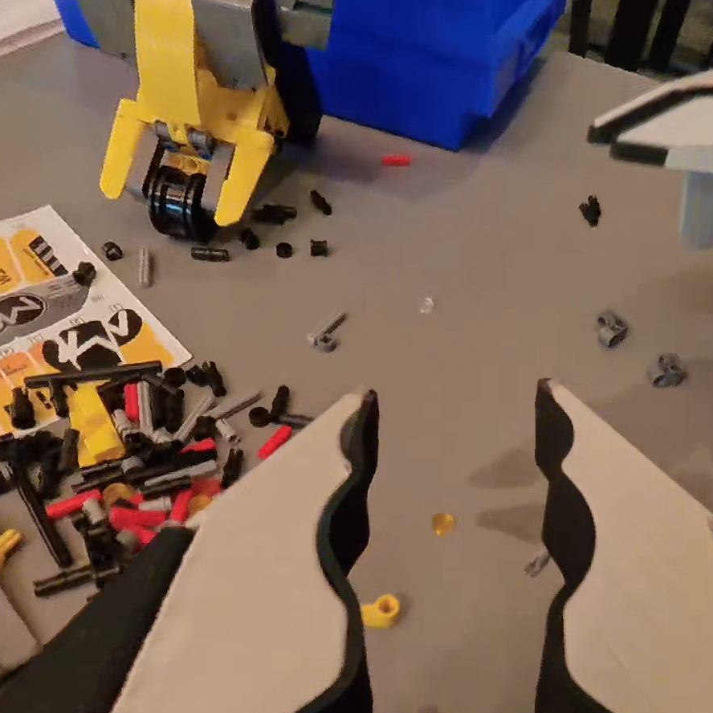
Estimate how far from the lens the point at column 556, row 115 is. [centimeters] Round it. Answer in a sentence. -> It's 46 cm away.
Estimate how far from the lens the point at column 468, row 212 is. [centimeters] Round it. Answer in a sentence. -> It's 37 cm away.
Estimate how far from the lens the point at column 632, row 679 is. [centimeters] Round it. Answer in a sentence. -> It's 6 cm away.
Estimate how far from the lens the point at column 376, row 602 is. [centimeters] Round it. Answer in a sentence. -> It's 19 cm away.
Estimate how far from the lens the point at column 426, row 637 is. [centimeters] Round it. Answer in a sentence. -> It's 19 cm away.
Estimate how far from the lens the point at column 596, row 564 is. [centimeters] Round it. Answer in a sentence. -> It's 8 cm away.
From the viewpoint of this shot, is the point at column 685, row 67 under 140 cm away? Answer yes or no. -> No.
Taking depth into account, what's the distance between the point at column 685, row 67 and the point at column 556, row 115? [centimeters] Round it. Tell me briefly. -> About 249 cm, straight-line.
